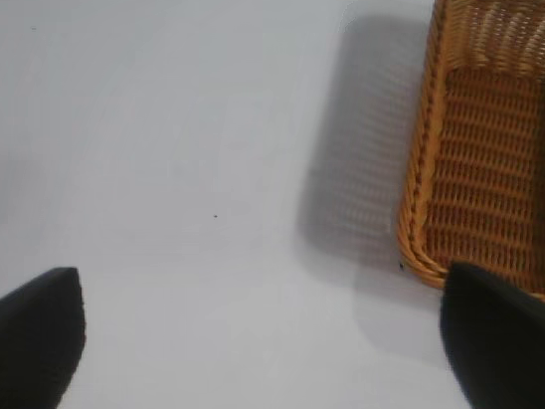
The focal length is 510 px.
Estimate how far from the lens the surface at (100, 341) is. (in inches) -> Depth: 16.0 in.
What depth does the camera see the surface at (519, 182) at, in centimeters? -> Approximately 46.0 cm.
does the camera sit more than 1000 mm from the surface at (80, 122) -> Nope.
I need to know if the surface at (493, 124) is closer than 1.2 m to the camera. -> Yep.
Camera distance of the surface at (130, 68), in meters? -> Its depth is about 0.508 m.
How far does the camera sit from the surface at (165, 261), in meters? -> It's 0.431 m away.
